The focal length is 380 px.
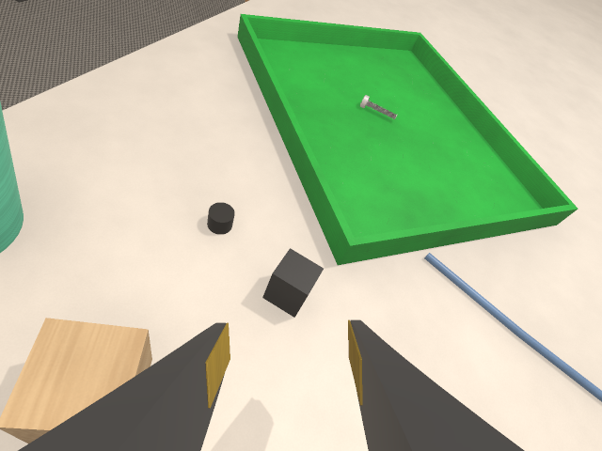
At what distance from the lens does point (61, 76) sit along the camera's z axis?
1.35 meters

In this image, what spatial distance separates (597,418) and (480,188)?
7.10 inches

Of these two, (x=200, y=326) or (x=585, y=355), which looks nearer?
(x=200, y=326)

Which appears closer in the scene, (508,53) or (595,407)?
(595,407)

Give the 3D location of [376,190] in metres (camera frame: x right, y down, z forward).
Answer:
(0.058, -0.027, 0.292)

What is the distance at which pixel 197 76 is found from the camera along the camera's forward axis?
324mm

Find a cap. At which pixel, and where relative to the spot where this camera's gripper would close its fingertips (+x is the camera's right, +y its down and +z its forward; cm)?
(220, 218), offset (-4.3, -5.0, 7.6)

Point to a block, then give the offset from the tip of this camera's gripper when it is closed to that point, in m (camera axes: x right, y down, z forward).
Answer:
(292, 282), offset (0.000, -0.016, 0.044)

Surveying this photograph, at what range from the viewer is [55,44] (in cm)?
144.6

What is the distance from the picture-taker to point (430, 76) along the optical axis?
431 millimetres

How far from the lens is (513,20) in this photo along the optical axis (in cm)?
64.4

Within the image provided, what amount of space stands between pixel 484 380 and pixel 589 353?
91mm

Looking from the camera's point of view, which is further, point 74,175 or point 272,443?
point 74,175

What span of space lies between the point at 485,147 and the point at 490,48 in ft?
0.85

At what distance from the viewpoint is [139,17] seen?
5.592ft

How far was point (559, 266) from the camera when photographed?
0.30 metres

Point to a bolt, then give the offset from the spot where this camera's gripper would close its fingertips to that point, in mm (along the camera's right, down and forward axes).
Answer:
[376,107], offset (75, -154, 199)

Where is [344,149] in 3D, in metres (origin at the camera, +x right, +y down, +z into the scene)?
(0.036, -0.062, 0.312)

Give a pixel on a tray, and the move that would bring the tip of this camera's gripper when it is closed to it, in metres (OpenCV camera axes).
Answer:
[386, 155], offset (0.077, -0.105, 0.171)

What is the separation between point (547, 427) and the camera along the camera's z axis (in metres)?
0.21

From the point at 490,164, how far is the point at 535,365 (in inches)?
7.39
